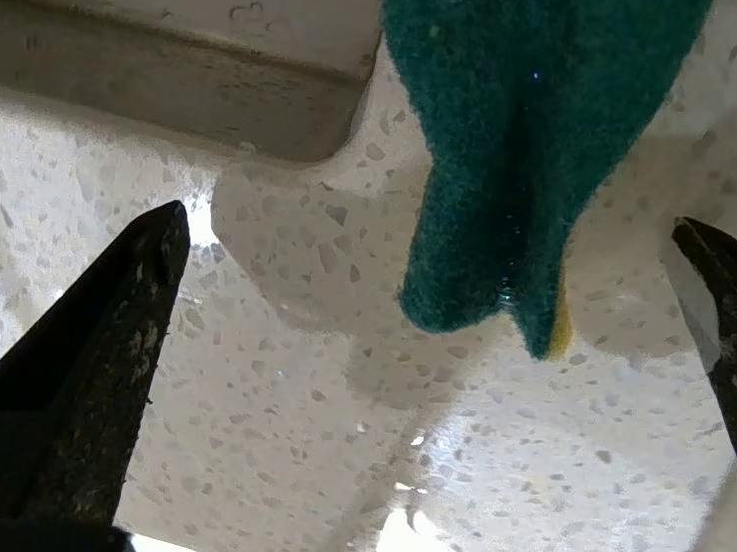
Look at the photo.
(1) Find the distance between the spot at pixel (470, 185) and the camera. Measure in inches. Roughly is fine. Say it as you would aloud.
Solution: five inches
(2) What depth would a depth sensor at the camera report for the spot at pixel (382, 142) in inches? Roughly is fine. Say it as you would aloud.
Solution: five inches
(3) whats closer to the camera the spot at pixel (117, 294) or the spot at pixel (171, 548)
Solution: the spot at pixel (117, 294)
(4) For my depth test, please say which of the spot at pixel (708, 270) and the spot at pixel (288, 17) is the farther object.
Solution: the spot at pixel (288, 17)
(5) What's the distance to the spot at pixel (39, 421) from the camera position in inches? Roughly is fine. Say it as you would aloud.
Solution: three inches
(6) What is the Euclidean distance between the spot at pixel (382, 142) and the spot at pixel (171, 548) in inches? Roughly is fine. Say it as you would aloud.
Solution: five inches
(7) Taking depth into account, what's the distance between the spot at pixel (117, 294) and the spot at pixel (288, 17) in inches? Roughly is fine. Say it as you would aloud.
Solution: four inches
